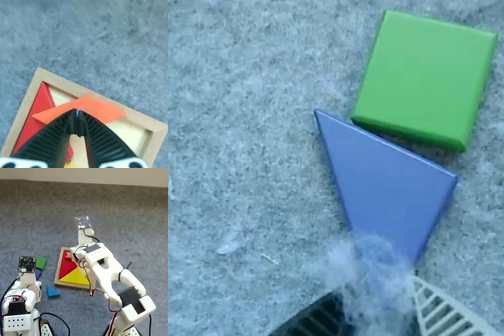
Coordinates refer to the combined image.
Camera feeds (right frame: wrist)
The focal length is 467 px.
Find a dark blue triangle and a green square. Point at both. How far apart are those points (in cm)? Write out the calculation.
Dark blue triangle: pixel (386, 184), depth: about 13.1 cm
Green square: pixel (424, 76), depth: about 13.3 cm
Gap across the image: about 3.3 cm
Depth gap = 13.3 - 13.1 = 0.2 cm
Straight-line distance = sqrt(gap across the image^2 + depth gap^2) = sqrt(3.3^2 + 0.2^2) = 3.3 cm
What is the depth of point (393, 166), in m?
0.131
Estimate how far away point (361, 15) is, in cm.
14.8
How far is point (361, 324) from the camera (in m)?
0.116
